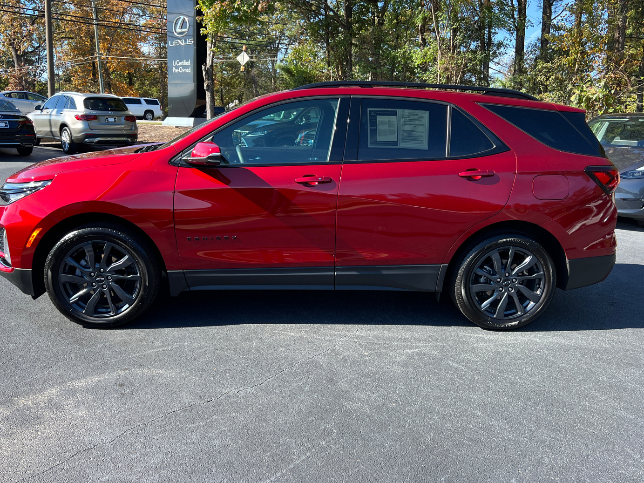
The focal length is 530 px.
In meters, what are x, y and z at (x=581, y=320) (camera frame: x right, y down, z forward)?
(2.12, 0.64, 4.42)

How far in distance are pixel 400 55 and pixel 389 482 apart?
76.9ft

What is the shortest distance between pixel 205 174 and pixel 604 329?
3.29 meters

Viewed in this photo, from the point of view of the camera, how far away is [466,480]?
2.48 m

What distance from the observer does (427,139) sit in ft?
12.9

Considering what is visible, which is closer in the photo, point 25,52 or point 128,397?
point 128,397

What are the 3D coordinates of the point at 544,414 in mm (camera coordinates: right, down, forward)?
(1233, 958, 3022)

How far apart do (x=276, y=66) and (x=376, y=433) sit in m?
36.8

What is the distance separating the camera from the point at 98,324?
3875mm

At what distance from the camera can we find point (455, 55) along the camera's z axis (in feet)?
59.9

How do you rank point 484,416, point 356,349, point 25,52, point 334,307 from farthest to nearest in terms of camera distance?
point 25,52
point 334,307
point 356,349
point 484,416

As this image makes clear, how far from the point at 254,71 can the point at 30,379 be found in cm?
5277

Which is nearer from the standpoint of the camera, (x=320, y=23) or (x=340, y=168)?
(x=340, y=168)

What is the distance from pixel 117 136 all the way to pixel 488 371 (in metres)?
14.0

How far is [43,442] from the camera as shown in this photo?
263 centimetres

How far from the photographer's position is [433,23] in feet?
61.3

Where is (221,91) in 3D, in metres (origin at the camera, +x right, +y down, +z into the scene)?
(-11.30, -16.79, 59.27)

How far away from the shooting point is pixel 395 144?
3.91m

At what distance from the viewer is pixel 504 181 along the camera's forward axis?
391 centimetres

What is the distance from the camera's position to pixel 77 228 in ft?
12.4

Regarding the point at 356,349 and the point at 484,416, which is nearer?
the point at 484,416

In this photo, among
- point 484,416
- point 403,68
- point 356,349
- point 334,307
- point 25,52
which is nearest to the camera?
point 484,416

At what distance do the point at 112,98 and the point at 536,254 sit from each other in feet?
46.6
